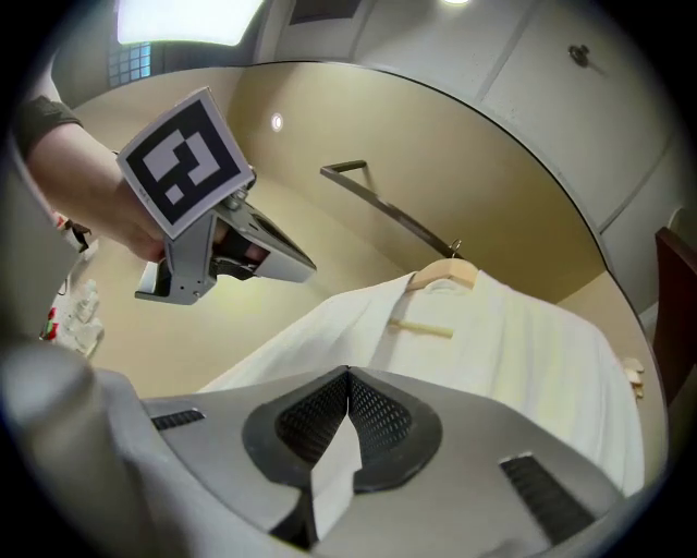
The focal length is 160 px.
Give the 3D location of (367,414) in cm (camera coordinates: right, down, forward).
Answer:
(1.0, 7.6, 7.9)

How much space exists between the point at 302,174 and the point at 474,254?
2.486 feet

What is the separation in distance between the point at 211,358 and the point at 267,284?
0.829 feet

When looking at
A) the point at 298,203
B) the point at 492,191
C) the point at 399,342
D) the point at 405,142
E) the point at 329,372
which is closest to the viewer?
the point at 329,372

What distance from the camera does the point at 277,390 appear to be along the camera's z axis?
7.0 cm

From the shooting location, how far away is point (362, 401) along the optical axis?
8.4 cm

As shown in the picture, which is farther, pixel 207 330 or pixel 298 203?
pixel 298 203

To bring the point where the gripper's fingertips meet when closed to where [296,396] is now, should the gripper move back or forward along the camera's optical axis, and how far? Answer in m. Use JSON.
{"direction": "back", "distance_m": 0.041}

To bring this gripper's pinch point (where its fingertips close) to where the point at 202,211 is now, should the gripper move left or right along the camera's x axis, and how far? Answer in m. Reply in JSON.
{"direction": "left", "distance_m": 0.074}

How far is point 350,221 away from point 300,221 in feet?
0.689

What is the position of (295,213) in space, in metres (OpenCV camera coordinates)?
(-0.238, -0.298, 0.670)

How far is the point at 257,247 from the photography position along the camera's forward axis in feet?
0.376

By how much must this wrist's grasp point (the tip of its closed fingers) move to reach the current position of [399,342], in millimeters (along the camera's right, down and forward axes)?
(79, 38, 124)

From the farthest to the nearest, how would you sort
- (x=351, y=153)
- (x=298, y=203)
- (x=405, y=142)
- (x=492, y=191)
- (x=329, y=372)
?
(x=298, y=203) → (x=351, y=153) → (x=405, y=142) → (x=492, y=191) → (x=329, y=372)

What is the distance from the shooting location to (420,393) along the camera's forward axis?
69mm

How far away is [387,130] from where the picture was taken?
37.8cm

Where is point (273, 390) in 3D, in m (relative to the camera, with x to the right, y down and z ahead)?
(-0.038, 0.055, 0.069)

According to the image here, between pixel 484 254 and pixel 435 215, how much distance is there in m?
0.200

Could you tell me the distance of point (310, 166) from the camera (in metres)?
0.603

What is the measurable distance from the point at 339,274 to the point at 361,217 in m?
0.253

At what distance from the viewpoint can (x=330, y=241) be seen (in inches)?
25.01

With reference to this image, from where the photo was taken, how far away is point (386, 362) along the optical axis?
0.214 meters

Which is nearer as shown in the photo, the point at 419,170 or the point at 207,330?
the point at 207,330

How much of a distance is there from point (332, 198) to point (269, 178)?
0.446 metres

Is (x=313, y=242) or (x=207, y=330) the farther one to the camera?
(x=313, y=242)

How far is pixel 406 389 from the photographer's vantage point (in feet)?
0.242

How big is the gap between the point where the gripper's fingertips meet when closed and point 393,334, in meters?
0.158
